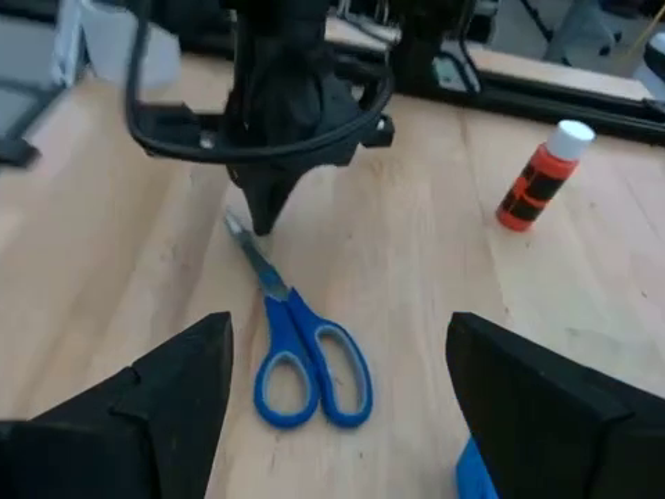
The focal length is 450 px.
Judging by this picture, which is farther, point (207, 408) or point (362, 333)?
point (362, 333)

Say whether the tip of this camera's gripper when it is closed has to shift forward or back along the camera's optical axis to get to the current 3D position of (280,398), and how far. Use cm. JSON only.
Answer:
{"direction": "forward", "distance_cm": 16.3}

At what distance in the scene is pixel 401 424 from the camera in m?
0.279

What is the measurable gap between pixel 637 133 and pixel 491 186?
0.852 feet

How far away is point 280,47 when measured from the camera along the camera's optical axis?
0.846ft

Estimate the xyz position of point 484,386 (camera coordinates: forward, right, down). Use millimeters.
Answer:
(90, 30, 27)

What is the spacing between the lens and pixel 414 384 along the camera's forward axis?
299 mm

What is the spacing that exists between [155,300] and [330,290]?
4.93 inches

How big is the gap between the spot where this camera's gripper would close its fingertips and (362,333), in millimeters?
212

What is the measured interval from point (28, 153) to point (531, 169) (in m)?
0.425

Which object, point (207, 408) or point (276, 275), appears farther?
point (276, 275)

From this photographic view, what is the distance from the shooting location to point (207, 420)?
0.084 m

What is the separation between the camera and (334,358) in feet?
0.982

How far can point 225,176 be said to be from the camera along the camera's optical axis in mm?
395

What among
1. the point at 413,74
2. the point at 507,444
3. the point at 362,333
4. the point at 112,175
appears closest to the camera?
the point at 507,444

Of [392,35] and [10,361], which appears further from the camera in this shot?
[392,35]

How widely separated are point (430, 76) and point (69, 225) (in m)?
0.425

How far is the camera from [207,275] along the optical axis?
321 mm

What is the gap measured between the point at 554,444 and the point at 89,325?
28.1 cm

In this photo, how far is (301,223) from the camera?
1.232ft

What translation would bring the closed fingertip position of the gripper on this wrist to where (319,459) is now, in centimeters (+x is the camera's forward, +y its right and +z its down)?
(14.4, -0.9, 10.0)

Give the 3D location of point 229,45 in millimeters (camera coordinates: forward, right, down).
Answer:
(523, -123, -242)

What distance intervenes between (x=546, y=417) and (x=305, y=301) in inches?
10.17

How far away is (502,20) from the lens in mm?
3099

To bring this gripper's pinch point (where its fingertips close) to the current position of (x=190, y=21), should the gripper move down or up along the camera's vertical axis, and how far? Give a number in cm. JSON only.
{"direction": "up", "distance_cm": 12.7}

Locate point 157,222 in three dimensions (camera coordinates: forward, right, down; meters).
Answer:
(0.344, -0.139, -0.021)

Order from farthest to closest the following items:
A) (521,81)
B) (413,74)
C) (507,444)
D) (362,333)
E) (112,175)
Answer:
(521,81) → (413,74) → (112,175) → (362,333) → (507,444)
